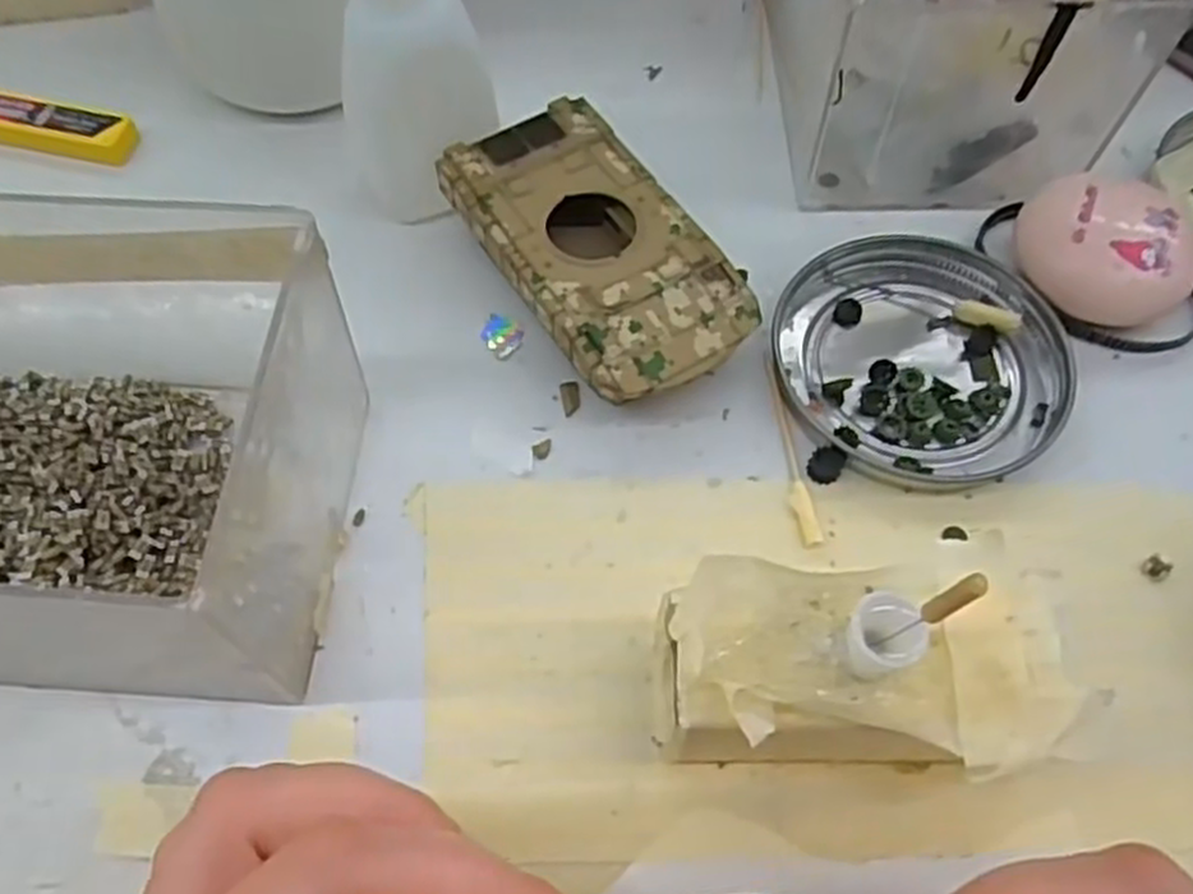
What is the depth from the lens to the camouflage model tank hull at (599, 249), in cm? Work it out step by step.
Opposite edges: (513, 124), (704, 375)
Actual size across the view ≈ 8.9 cm
Size in the image = √((704 − 513)² + (375 − 124)²) = 315 px
Focal length ≈ 940 px
Depth = focal length × actual size ÷ size in the image = 940 × 8.9 ÷ 315 = 26.6 cm
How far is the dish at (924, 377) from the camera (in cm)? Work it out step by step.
Opposite edges: (772, 363), (1075, 363)
Actual size across the view ≈ 8.4 cm
Size in the image = 1075 − 772 = 303 px
Depth = focal length × actual size ÷ size in the image = 940 × 8.4 ÷ 303 = 26.1 cm
